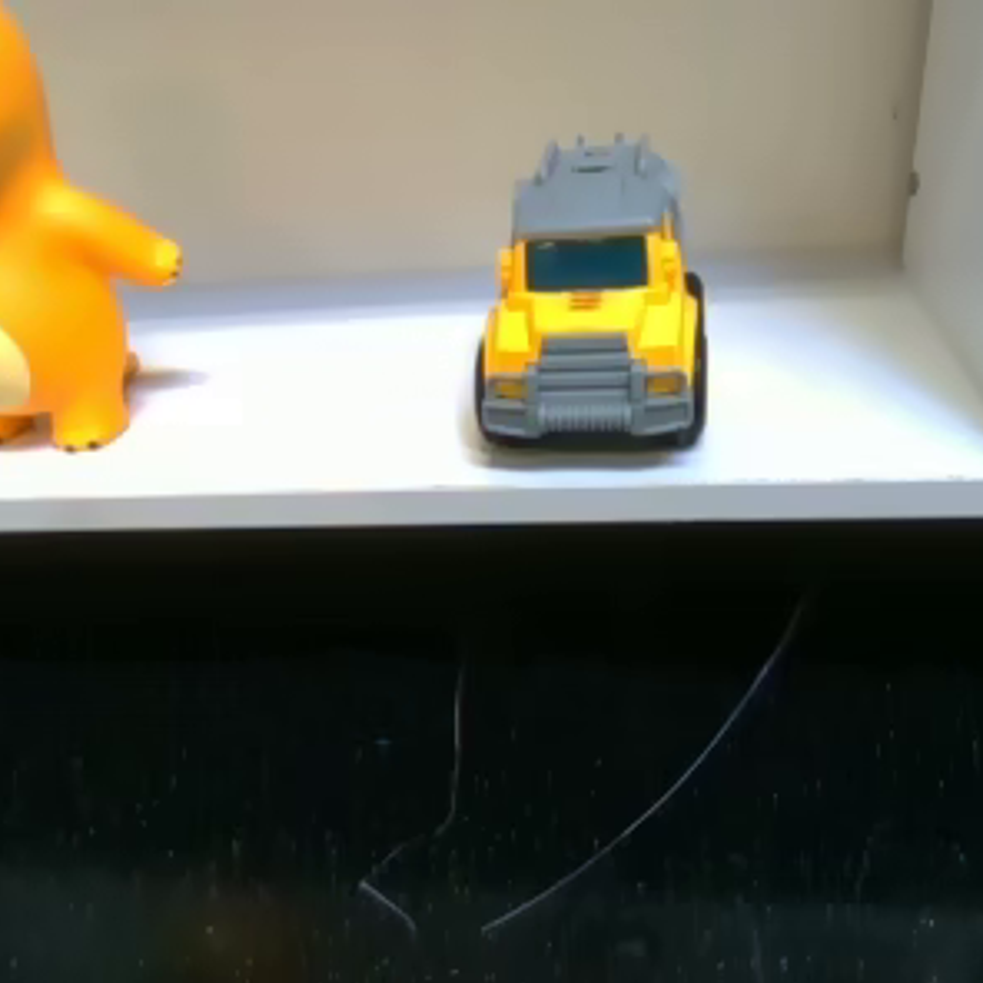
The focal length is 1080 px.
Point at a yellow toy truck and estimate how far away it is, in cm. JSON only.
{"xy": [592, 353], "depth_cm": 28.1}
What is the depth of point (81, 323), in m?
0.336
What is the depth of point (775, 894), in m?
0.289
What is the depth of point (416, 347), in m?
0.397
